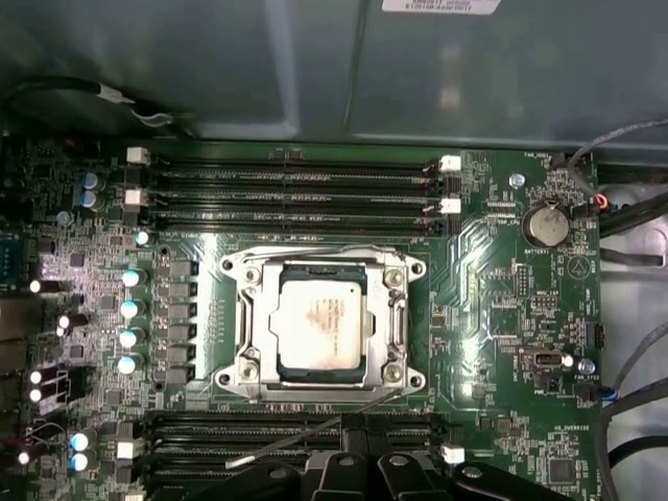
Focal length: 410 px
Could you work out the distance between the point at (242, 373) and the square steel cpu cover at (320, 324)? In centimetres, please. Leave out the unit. 4.4
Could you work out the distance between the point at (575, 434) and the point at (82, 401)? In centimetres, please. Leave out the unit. 24.5
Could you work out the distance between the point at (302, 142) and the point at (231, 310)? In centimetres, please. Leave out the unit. 9.2
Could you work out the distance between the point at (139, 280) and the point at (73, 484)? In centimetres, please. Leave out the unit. 10.4
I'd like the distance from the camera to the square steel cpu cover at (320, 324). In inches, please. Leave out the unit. 7.8
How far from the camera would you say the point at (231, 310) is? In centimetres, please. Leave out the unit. 20.4
